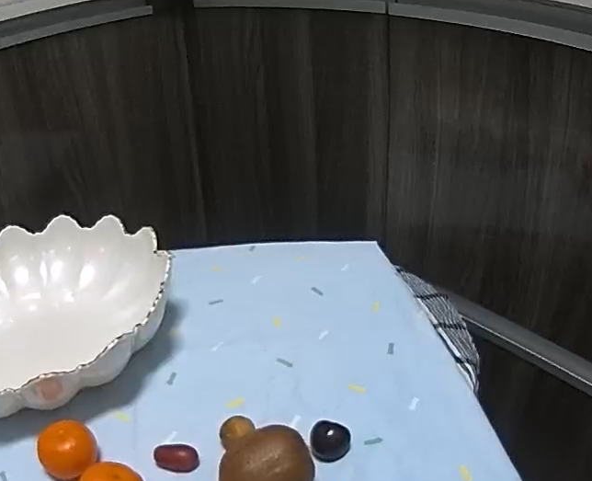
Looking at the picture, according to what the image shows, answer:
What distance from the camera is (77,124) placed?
0.76 metres

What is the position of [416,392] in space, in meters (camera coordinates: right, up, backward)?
(0.099, -0.119, -0.439)

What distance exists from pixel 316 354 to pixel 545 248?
0.26 meters

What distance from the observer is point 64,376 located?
14.94 inches

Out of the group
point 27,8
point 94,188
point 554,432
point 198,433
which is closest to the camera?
point 198,433

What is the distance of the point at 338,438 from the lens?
1.236 ft

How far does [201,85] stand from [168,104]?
6.1cm

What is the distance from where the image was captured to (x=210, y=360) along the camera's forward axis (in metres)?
0.49

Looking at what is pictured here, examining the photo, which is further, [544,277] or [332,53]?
[332,53]

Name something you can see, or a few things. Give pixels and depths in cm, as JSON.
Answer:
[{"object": "kiwi", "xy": [266, 472], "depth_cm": 32.6}, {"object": "white scalloped bowl", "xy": [29, 320], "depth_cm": 53.9}, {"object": "dark grape", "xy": [330, 440], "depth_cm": 37.7}]

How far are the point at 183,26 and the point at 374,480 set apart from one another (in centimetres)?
72.0

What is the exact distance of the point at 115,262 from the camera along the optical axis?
57.6cm

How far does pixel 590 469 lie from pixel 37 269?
67.5 cm

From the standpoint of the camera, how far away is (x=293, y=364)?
47.6 centimetres

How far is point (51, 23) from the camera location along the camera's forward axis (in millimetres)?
683

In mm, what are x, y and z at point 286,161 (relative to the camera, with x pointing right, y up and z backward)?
(-12, 109, -779)

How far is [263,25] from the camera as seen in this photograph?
0.71 metres

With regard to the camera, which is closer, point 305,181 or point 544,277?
point 544,277
